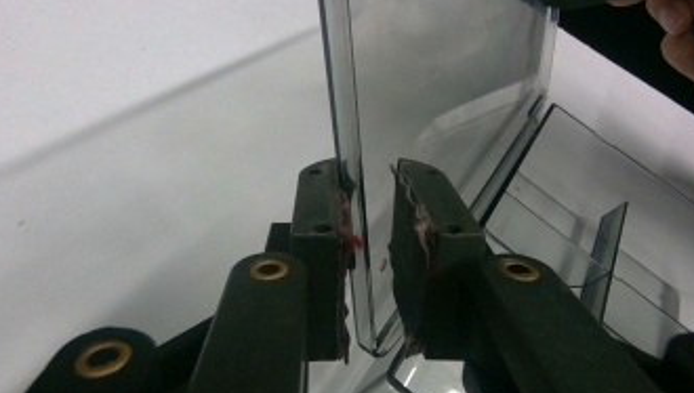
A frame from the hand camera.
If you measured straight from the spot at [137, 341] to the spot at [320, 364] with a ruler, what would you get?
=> About 10.3 centimeters.
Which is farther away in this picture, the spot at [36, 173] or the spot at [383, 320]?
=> The spot at [36, 173].
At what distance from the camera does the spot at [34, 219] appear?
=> About 14.7 centimeters.
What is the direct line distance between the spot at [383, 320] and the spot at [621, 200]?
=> About 19.1 centimeters.
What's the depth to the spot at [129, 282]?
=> About 14.7 centimeters.
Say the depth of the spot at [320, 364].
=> About 15.4 centimeters.
